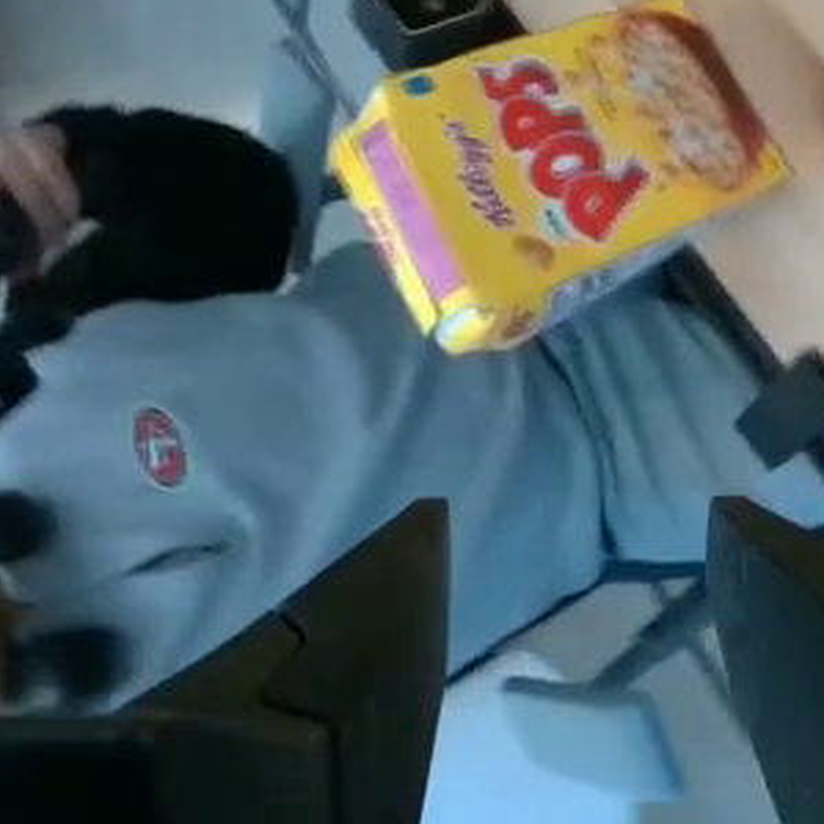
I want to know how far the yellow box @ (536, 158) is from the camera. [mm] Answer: 251mm
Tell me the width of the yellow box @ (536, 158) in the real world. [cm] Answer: 7.7cm
